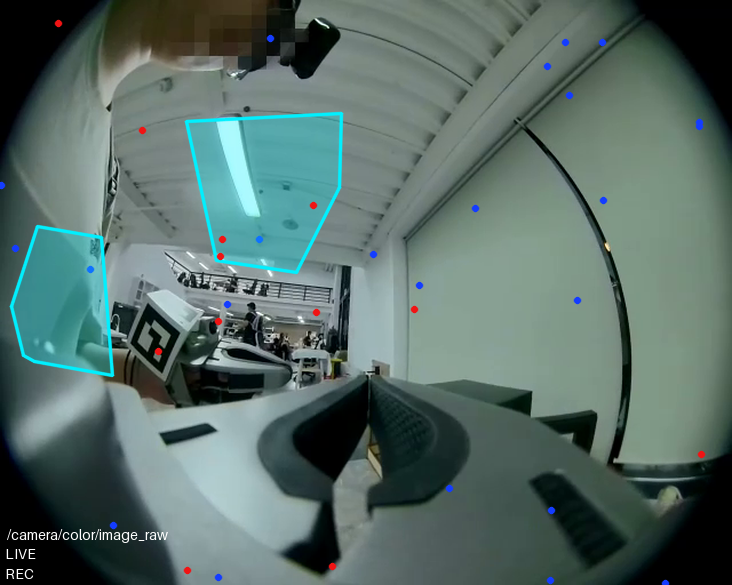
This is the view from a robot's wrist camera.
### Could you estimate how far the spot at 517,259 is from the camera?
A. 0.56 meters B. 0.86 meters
B. 0.86 meters

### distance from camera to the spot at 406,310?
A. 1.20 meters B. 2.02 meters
B. 2.02 meters

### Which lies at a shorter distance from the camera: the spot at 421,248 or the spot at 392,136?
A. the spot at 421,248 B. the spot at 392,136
B. the spot at 392,136

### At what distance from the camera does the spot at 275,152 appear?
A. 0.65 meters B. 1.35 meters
B. 1.35 meters

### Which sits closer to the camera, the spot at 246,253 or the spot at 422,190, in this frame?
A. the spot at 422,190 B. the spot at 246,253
A. the spot at 422,190

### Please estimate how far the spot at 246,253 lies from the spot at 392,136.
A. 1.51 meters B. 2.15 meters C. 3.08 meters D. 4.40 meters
C. 3.08 meters

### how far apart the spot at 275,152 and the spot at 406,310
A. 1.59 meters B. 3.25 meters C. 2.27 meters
C. 2.27 meters

